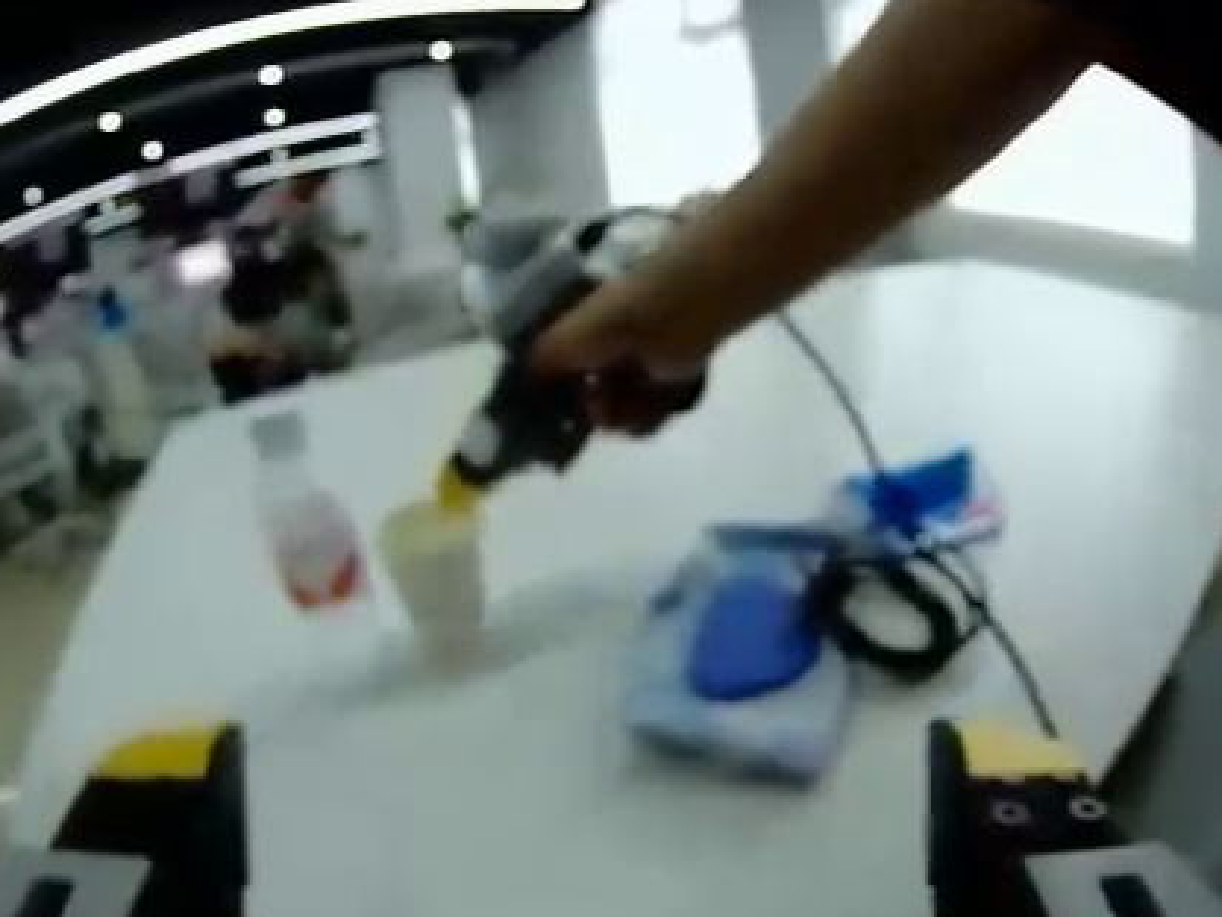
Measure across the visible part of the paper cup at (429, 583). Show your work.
Actual size ≈ 5.3 cm
Opposite edges: (395, 586), (480, 579)
Size in the image = sqrt((480 - 395)^2 + (586 - 579)^2) = 85 px
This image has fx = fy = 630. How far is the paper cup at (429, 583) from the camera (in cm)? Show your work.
Distance from the camera = focal length * actual size / size in the image = 630 * 5.3 / 85 = 39.3 cm
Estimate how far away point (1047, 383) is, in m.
0.690
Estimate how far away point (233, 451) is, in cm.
81.7
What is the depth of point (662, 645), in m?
0.358
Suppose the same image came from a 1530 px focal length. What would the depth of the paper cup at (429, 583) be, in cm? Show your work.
Distance from the camera = focal length * actual size / size in the image = 1530 * 5.3 / 85 = 95.4 cm
